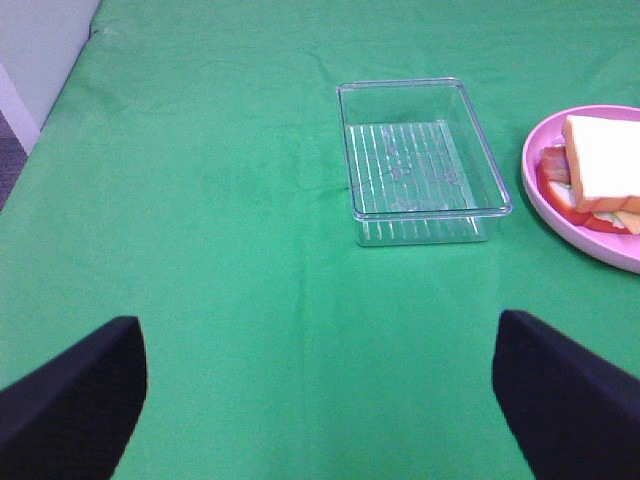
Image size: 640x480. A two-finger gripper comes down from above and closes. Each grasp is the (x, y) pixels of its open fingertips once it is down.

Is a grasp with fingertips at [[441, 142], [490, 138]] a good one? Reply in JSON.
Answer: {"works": true}

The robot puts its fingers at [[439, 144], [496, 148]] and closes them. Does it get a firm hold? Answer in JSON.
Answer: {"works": true}

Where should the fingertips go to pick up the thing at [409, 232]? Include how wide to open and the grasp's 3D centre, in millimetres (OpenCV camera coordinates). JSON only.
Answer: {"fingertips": [[450, 166], [499, 161]], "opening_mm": 50, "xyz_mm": [154, -54, 487]}

